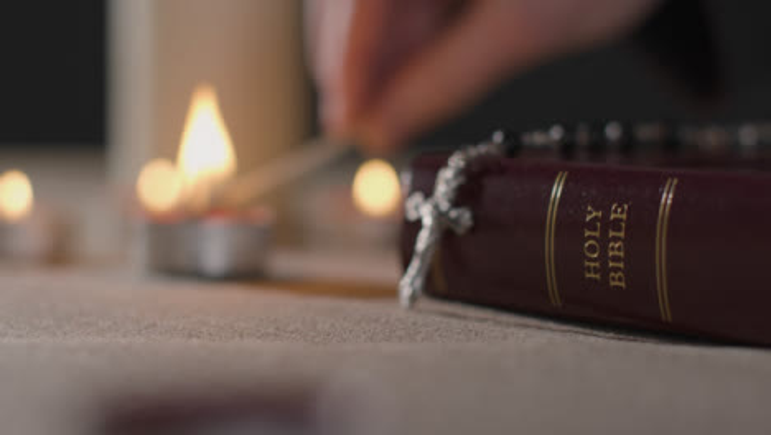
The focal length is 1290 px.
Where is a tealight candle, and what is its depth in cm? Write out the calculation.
Location: (195, 205)
Edge pixels: (196, 88), (211, 277)
Apparent size = √((211 - 196)² + (277 - 88)²) = 190 px
True size ≈ 5.2 cm
Depth = focal length × true size / apparent size = 1290 × 5.2 / 190 = 35.3 cm
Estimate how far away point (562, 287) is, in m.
0.270
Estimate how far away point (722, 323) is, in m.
0.251
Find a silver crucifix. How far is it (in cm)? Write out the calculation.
Location: (440, 215)
Edge pixels: (399, 300), (496, 134)
Apparent size = √((496 - 399)² + (300 - 134)²) = 192 px
True size ≈ 4.3 cm
Depth = focal length × true size / apparent size = 1290 × 4.3 / 192 = 28.9 cm
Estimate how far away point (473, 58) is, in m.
0.468
